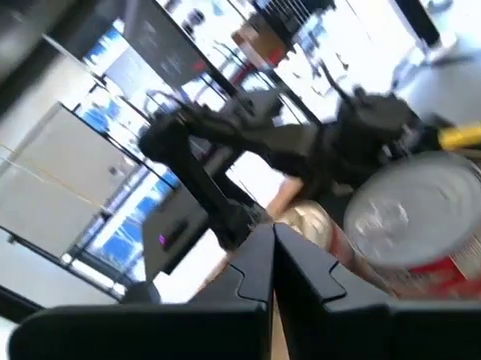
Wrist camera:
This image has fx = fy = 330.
Q: Taking depth into account, what's the distance between the spot at pixel (36, 192) and the spot at pixel (88, 173)?
A: 0.46 meters
Q: whats closer to the camera the spot at pixel (255, 115) or the spot at pixel (28, 70)
A: the spot at pixel (255, 115)
Q: Quick one: depth of the spot at pixel (298, 17)?
A: 2.36 meters
Q: What depth would a depth sensor at the camera report for the spot at pixel (151, 30)?
A: 1.06 meters
